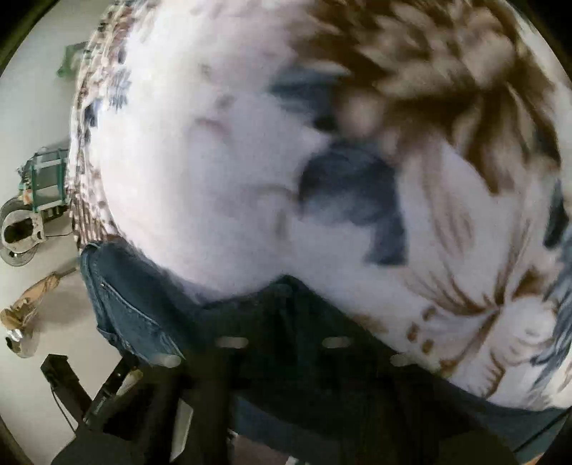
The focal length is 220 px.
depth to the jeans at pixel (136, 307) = 19.7cm.
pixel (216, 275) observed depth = 16.1cm.
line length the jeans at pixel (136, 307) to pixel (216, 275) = 12.8cm.
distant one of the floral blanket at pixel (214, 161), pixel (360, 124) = The floral blanket at pixel (214, 161).
